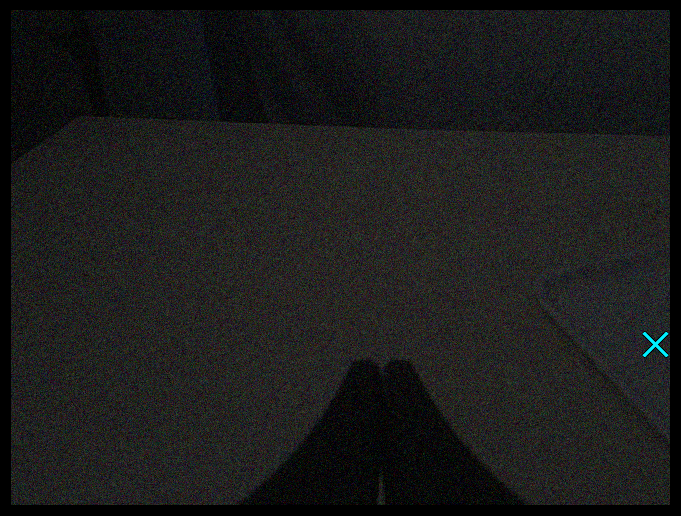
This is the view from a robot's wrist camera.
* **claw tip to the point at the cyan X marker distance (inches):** 12.0
